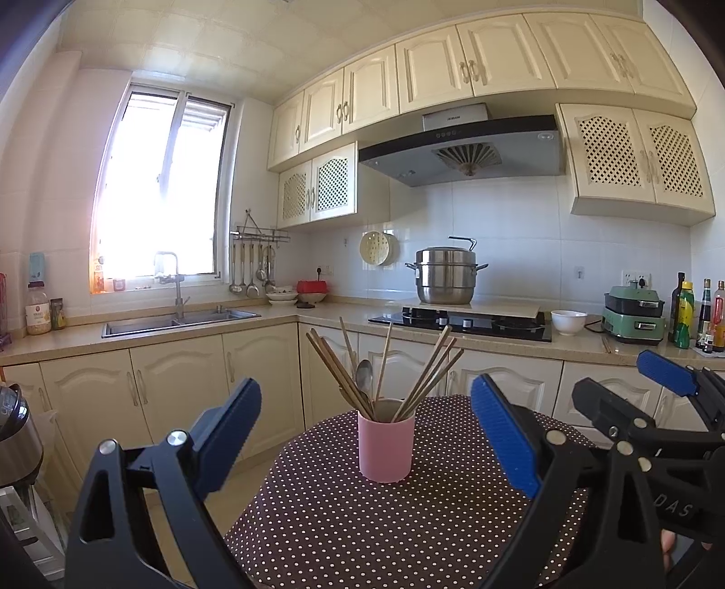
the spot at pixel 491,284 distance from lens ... 4.5 ft
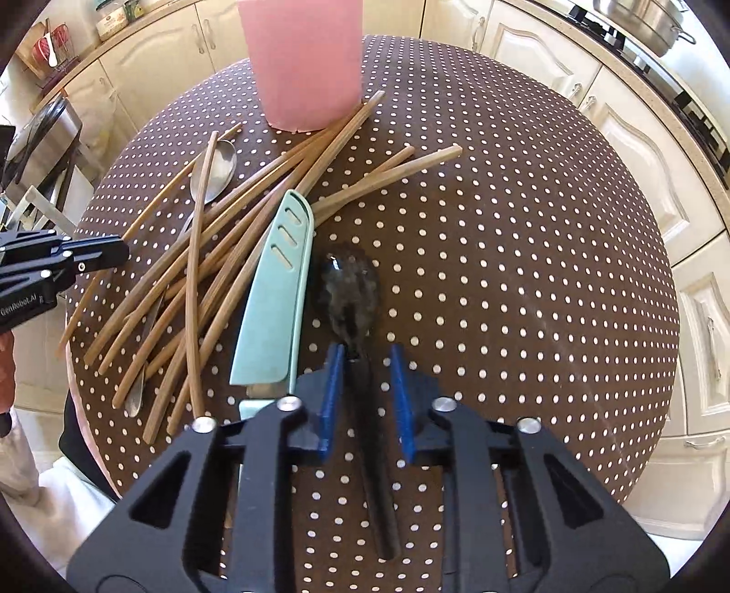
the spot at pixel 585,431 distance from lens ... 0.4 ft
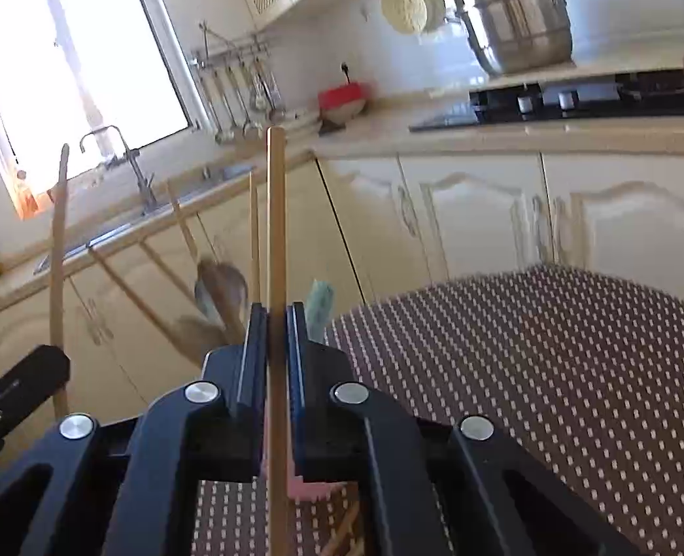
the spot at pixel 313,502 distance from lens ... 0.9 ft
